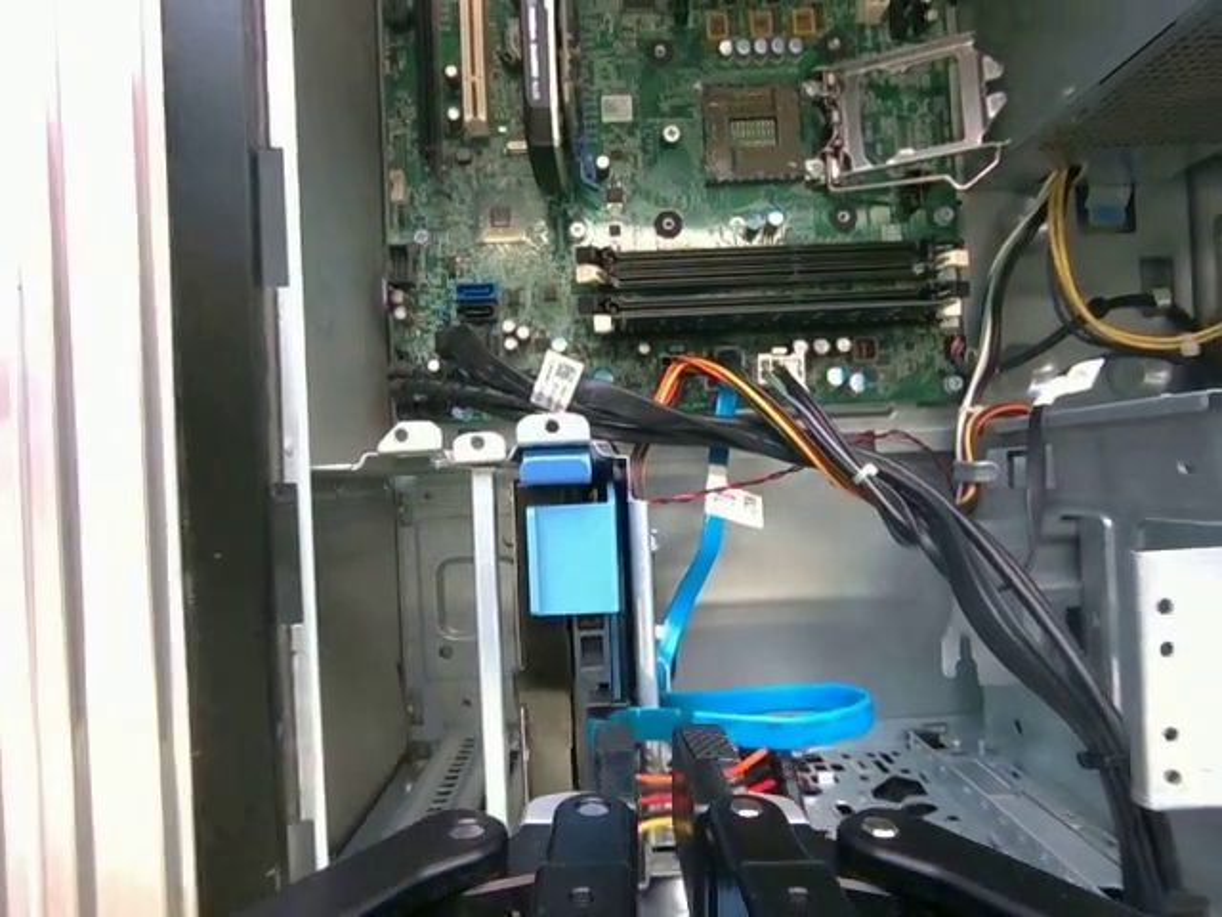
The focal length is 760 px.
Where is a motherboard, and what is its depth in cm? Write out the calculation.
Position in the image: (613, 195)
Endpoints: (388, 205), (957, 205)
Size in pixels = 957 − 388 = 569 px
Actual size ≈ 24.3 cm
Distance = focal length × actual size / size in pixels = 760 × 24.3 / 569 = 32.5 cm
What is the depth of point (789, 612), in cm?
34.0
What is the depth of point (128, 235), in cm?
16.4
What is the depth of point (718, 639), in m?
0.340
